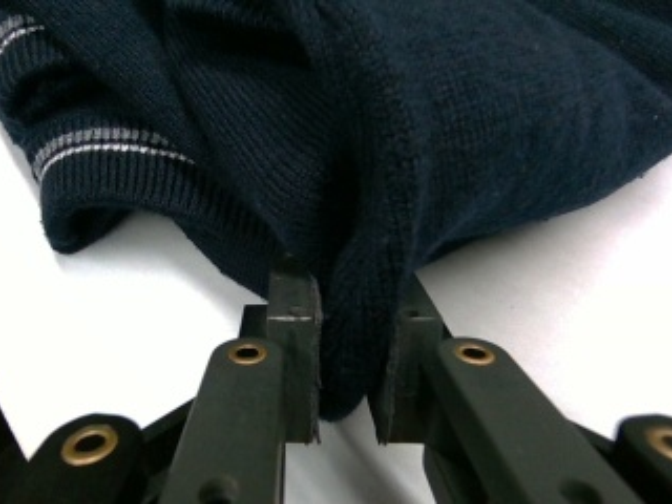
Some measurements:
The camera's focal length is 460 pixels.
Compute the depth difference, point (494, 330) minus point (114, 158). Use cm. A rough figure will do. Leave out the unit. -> 4
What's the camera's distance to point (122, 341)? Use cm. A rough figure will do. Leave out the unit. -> 13
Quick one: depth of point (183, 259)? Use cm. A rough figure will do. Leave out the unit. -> 15
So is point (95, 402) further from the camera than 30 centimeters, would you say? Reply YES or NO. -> NO
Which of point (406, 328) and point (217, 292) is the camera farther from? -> point (217, 292)
